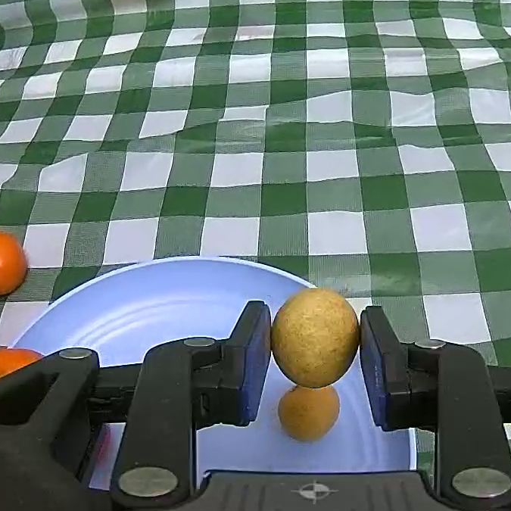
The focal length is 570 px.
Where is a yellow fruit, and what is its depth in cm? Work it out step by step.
Pixel: (314, 331)
Edges: (315, 288), (315, 387)
Size in pixels = 387 - 288 = 99 px
Actual size: about 2.4 cm
Depth = focal length * actual size / size in pixels = 570 * 2.4 / 99 = 13.8 cm
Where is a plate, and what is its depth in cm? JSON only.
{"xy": [138, 307], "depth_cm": 27.8}
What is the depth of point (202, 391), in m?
0.091
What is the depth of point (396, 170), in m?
0.357
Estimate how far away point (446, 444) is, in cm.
6.6
